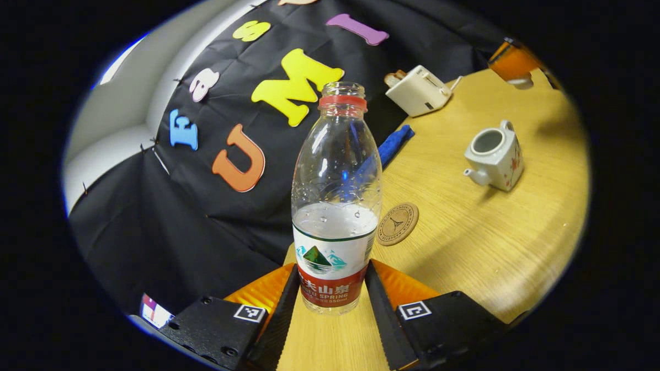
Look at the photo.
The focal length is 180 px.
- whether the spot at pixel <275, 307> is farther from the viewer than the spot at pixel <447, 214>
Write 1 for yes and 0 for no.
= 0
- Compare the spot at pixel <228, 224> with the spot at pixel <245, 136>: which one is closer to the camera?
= spot at pixel <245, 136>
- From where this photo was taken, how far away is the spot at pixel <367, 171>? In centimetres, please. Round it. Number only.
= 10
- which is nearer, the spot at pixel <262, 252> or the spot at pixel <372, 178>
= spot at pixel <372, 178>
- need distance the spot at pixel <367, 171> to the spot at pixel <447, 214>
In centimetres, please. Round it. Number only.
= 18
